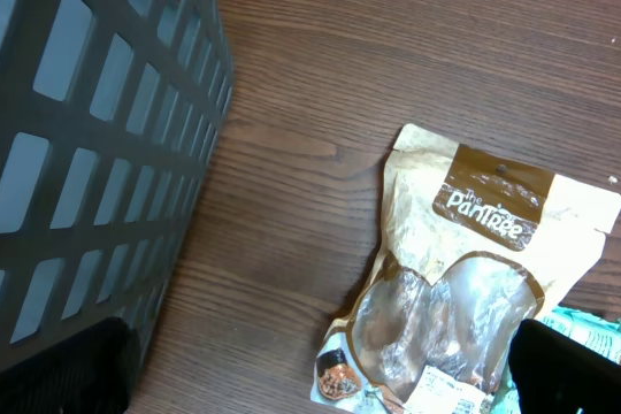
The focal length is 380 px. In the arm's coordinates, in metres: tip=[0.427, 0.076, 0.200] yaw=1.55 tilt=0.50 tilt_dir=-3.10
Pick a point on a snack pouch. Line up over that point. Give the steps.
Snack pouch: pixel (496, 225)
Where the gripper would land: (318, 262)
Gap right in the image: about 0.124 m
Gap up in the image: about 0.031 m
Image right, in the arm's axes = (cos(yaw), sin(yaw)) = (cos(1.55), sin(1.55)) = (0.021, 1.000)
Image up, in the arm's axes = (-sin(yaw), cos(yaw)) = (-1.000, 0.021)
Move = gap right * image right + gap up * image up = 0.124 * (0.021, 1.000) + 0.031 * (-1.000, 0.021) = (-0.028, 0.125) m
New position = tip + move = (0.427, 0.076) + (-0.028, 0.125) = (0.399, 0.201) m
Length of the move = sqrt((-0.028)^2 + 0.125^2) = 0.128 m
Lined up before moving (within 0.02 m)? 0.128 >= 0.02, so no
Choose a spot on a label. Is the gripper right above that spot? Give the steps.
Label: pixel (492, 193)
Where the gripper would land: (318, 262)
Gap right in the image: about 0.122 m
Gap up in the image: about 0.053 m
Image right, in the arm's axes = (cos(yaw), sin(yaw)) = (cos(1.55), sin(1.55)) = (0.021, 1.000)
Image up, in the arm's axes = (-sin(yaw), cos(yaw)) = (-1.000, 0.021)
Move = gap right * image right + gap up * image up = 0.122 * (0.021, 1.000) + 0.053 * (-1.000, 0.021) = (-0.050, 0.123) m
New position = tip + move = (0.427, 0.076) + (-0.050, 0.123) = (0.377, 0.199) m
Length of the move = sqrt((-0.050)^2 + 0.123^2) = 0.133 m
Lined up (within 0.02 m)? 0.133 >= 0.02, so no
